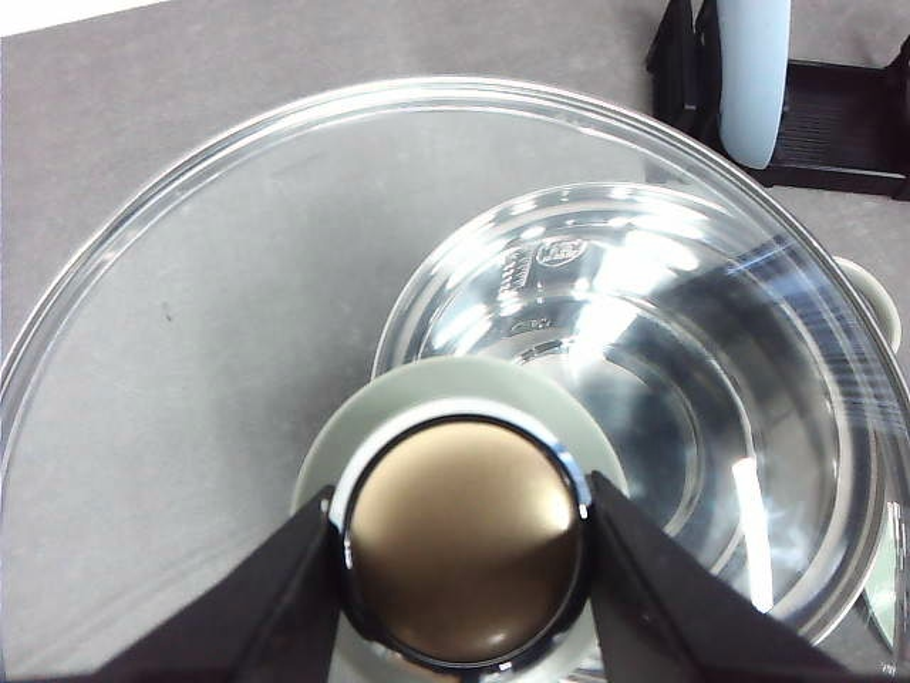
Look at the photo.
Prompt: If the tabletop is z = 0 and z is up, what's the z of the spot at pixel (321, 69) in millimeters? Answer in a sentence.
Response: Relative to the tabletop, the height of the spot at pixel (321, 69) is 0 millimetres.

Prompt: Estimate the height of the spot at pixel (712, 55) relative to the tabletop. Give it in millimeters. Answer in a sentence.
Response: Relative to the tabletop, the height of the spot at pixel (712, 55) is 88 millimetres.

